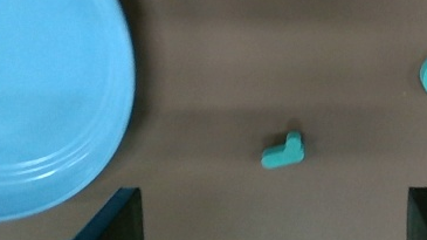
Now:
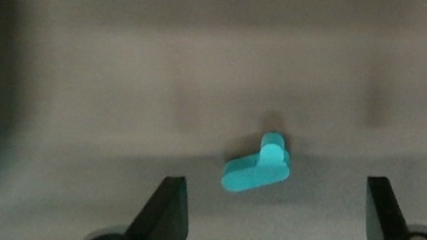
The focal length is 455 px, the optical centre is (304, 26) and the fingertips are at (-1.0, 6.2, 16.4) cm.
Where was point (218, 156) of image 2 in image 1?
[259, 144]
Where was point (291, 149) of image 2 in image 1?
[305, 142]
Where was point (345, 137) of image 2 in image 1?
[338, 136]
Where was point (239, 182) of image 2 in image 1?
[272, 161]
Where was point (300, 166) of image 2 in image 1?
[309, 154]
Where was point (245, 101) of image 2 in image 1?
[278, 108]
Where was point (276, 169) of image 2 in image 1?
[295, 154]
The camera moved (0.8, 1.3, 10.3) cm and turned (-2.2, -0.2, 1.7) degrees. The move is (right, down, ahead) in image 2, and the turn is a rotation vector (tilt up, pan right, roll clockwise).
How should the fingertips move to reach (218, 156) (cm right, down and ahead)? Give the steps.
Match in image 1: (259, 144)
Lens distortion: small
Corrected for the turn = (259, 144) rotated by (2.2, 0.2, -1.7) degrees = (264, 127)
Parallax in x = 264 - 218 = 46 px
Pixels from centre = 264 - 304 = -40 px
Depth = (focal length * move right - pixels from centre * move ahead) / parallax = (455 * 0.8 - (-40) * 10.3) / 46 = (364 - (-412)) / 46 = 776 / 46 = 16.9 cm
Right of the camera = (x - centre x) * depth / focal length = (218 - 304) * 16.9 / 455 = -3.2 cm
Down from the camera = (y - centre y) * depth / focal length = (156 - 26) * 16.9 / 455 = 4.8 cm
Offset = (right, down, depth) - fingertips = (-3.2, 4.8, 16.9) - (-1.0, 6.2, 16.4) = (-2.2, -1.4, 0.5) cm
Would the fingertips close on that exact spot? maybe
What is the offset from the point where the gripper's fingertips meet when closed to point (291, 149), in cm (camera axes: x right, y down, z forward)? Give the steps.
Match in image 1: (305, 142)
Lens distortion: small
Corrected for the turn = (305, 142) rotated by (2.2, 0.2, -1.7) degrees = (310, 123)
Parallax in y = 123 - 149 = -26 px
Pixels from centre = 123 - 26 = 97 px
Depth = (focal length * move down - pixels from centre * move ahead) / parallax = (455 * 1.3 - 97 * 10.3) / (-26) = (591.5 - 999.1) / (-26) = -407.6 / (-26) = 15.7 cm
Right of the camera = (x - centre x) * depth / focal length = (291 - 304) * 15.7 / 455 = -0.4 cm
Down from the camera = (y - centre y) * depth / focal length = (149 - 26) * 15.7 / 455 = 4.2 cm
Offset = (right, down, depth) - fingertips = (-0.4, 4.2, 15.7) - (-1.0, 6.2, 16.4) = (0.6, -2.0, -0.7) cm
Would the fingertips close on that exact spot? no
